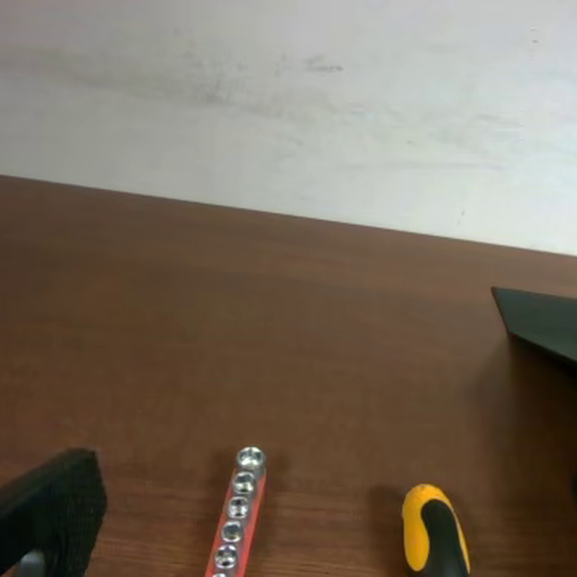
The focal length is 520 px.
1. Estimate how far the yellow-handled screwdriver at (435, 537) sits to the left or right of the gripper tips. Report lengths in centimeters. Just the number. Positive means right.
+3.9
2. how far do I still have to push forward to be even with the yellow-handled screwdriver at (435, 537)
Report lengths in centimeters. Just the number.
9.6
